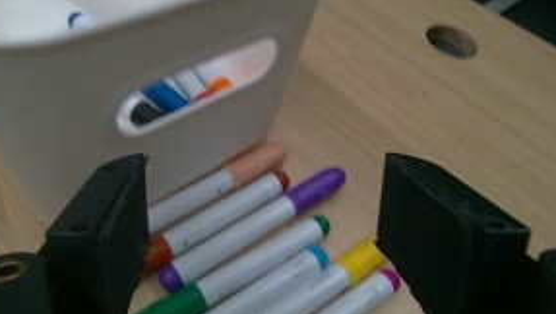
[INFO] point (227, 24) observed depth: 15.8 centimeters.
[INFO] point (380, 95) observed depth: 35.2 centimeters.
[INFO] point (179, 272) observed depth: 21.8 centimeters.
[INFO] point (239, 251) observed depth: 23.8 centimeters.
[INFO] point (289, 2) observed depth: 17.7 centimeters.
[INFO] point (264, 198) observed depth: 25.7 centimeters.
